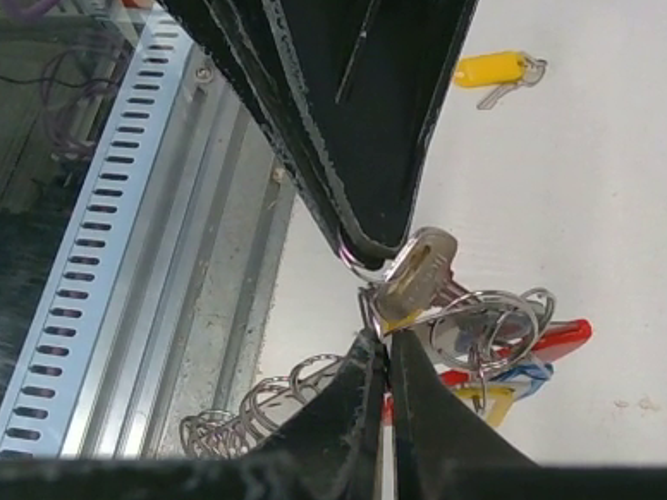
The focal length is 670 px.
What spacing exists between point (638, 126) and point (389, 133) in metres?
0.299

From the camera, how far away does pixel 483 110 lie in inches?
16.12

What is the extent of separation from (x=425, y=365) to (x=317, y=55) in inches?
2.95

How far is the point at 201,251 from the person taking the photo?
0.392 meters

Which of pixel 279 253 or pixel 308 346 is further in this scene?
pixel 279 253

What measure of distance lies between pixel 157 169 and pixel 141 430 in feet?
0.516

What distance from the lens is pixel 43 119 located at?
44.4 centimetres

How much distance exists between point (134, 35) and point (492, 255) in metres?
0.284

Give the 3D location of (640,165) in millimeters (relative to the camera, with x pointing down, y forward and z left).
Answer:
(-50, 384, -183)

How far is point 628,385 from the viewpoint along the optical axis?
1.083ft

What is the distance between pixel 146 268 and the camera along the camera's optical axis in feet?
1.282

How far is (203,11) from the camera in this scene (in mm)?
162

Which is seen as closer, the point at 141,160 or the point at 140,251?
the point at 140,251

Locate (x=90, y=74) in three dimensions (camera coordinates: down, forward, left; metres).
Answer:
(-0.115, 0.456, 0.159)

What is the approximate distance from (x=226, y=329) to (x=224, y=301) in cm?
1.6

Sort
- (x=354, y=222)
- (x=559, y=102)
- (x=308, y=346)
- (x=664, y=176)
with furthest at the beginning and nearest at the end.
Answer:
(x=559, y=102)
(x=664, y=176)
(x=308, y=346)
(x=354, y=222)

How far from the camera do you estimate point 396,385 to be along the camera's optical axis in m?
0.109

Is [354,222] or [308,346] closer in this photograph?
[354,222]

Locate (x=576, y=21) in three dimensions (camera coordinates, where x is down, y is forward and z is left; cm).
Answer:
(-15.2, 43.4, -16.2)

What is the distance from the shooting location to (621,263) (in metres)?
0.359

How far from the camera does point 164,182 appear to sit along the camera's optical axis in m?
0.414

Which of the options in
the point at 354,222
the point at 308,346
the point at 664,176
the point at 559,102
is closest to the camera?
the point at 354,222

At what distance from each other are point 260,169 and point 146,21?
147 mm
